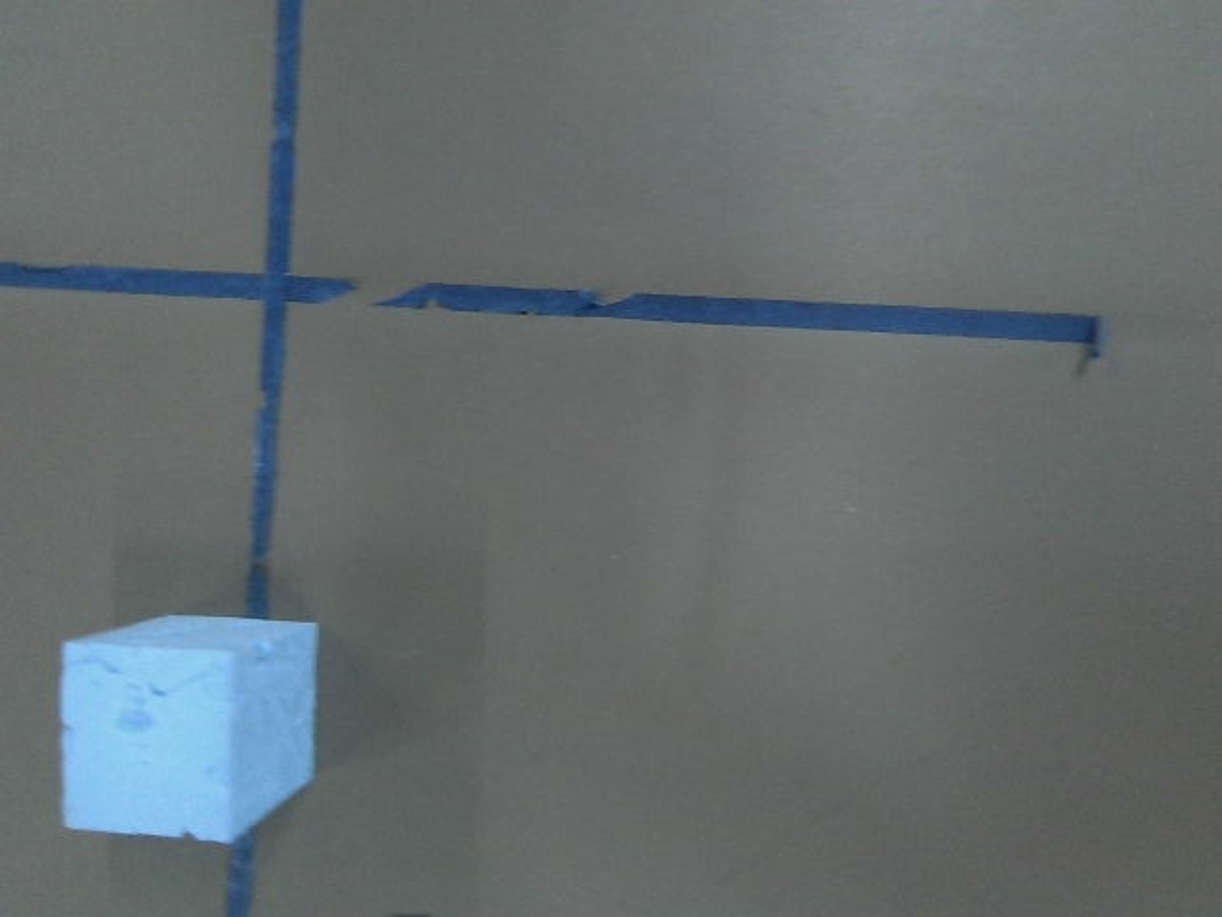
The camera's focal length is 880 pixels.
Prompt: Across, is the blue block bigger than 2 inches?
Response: yes

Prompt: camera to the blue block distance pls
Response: It's roughly 10.9 inches from the lens.

